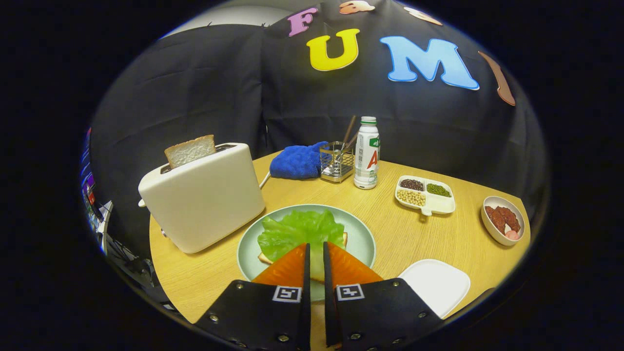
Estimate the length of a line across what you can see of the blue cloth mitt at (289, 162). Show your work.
Actual size ≈ 15.4 cm
Edge pixels: (270, 164), (320, 159)
Apparent size = √((320 - 270)² + (164 - 159)²) = 50 px
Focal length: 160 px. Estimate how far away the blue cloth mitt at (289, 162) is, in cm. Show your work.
Depth = focal length × actual size / apparent size = 160 × 15.4 / 50 = 49.3 cm
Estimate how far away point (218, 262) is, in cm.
19.3
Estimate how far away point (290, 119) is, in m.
0.813
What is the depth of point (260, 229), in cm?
24.5
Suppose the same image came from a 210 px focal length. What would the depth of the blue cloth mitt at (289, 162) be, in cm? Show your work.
Depth = focal length × actual size / apparent size = 210 × 15.4 / 50 = 64.7 cm
